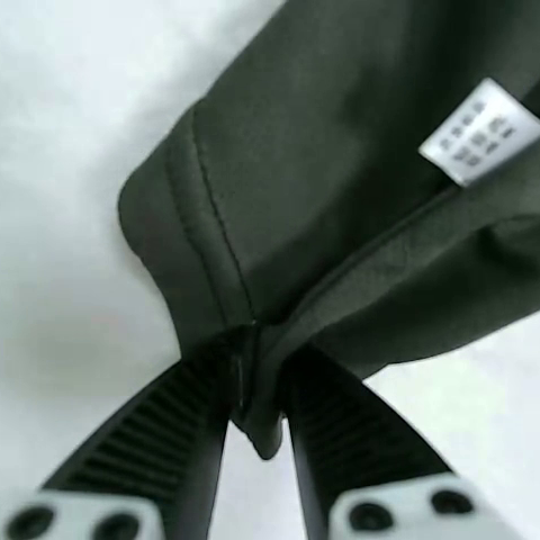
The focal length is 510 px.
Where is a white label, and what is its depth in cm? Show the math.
Position in the image: (482, 128)
Endpoints: (454, 111), (506, 161)
Apparent size = sqrt((506 - 454)^2 + (161 - 111)^2) = 72 px
Actual size: about 1.5 cm
Depth = focal length * actual size / apparent size = 510 * 1.5 / 72 = 10.6 cm
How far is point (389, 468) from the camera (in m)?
0.082
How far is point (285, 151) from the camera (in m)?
0.102
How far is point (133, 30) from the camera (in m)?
0.099
